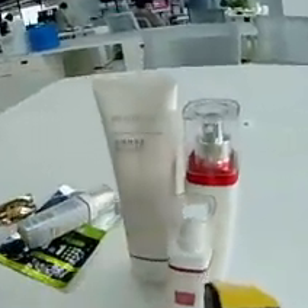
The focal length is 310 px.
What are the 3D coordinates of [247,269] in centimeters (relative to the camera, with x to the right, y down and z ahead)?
(9.8, 10.9, 27.6)

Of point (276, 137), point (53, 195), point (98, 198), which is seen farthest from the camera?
point (276, 137)

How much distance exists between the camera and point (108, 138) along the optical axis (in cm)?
22.2

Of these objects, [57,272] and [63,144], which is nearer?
[57,272]

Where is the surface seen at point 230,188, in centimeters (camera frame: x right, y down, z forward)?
(5.2, 2.2, 20.2)

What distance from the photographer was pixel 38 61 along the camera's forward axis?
2.53m

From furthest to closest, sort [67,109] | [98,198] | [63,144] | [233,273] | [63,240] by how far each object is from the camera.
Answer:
[67,109], [63,144], [98,198], [63,240], [233,273]

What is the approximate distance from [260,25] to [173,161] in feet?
6.27

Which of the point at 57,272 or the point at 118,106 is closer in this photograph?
the point at 118,106

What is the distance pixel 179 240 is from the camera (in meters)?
0.18

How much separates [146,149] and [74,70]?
323.5cm

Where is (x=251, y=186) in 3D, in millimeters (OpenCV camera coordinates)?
(135, 43, 400)

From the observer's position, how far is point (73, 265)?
0.29 m

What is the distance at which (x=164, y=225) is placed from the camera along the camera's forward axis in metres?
0.24

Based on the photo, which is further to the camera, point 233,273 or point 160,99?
point 233,273

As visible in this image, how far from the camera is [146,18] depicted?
3.72 metres

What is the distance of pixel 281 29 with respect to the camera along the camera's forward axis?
5.617 feet

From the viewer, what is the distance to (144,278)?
271 mm

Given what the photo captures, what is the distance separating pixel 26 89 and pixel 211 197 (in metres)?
2.81

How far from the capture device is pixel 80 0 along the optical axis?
4966 millimetres

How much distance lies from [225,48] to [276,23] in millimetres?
865

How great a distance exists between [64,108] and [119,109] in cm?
66.2
